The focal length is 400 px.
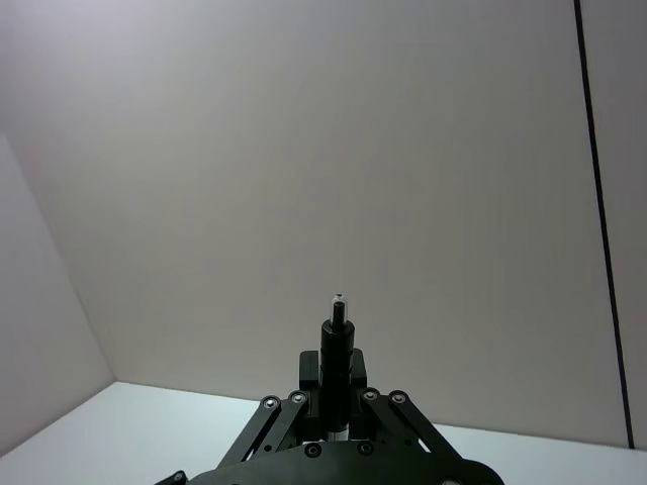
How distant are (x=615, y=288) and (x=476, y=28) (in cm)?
28.2

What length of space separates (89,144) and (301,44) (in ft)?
1.495

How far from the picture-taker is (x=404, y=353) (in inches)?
20.89

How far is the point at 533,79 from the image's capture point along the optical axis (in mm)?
357

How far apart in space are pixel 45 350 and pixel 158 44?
667 mm

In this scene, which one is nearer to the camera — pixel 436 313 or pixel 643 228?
pixel 643 228

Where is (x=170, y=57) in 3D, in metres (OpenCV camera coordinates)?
(-0.207, -0.257, 0.544)

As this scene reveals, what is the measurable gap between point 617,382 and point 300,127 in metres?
0.447

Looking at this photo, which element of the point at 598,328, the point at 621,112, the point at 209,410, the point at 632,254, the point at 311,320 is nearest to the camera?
the point at 621,112

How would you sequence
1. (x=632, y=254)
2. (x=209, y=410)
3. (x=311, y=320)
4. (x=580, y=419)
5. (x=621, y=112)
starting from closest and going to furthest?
(x=621, y=112) → (x=632, y=254) → (x=580, y=419) → (x=311, y=320) → (x=209, y=410)

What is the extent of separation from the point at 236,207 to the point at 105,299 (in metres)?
0.462

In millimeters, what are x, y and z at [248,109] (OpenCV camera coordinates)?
(-94, -173, 515)

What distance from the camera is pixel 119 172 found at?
67.7 centimetres

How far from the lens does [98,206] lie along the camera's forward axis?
741 mm

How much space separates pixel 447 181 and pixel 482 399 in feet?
0.921

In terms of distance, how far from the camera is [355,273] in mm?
524

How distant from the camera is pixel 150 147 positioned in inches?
24.47

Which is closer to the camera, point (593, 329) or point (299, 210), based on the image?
point (593, 329)

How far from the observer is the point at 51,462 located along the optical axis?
68.4cm

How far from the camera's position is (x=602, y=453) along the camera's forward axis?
433mm

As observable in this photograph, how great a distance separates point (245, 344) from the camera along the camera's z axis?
67.8 centimetres

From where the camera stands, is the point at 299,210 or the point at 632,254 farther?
the point at 299,210

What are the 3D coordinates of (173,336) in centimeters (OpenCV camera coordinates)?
(-28.7, 18.3, 77.2)
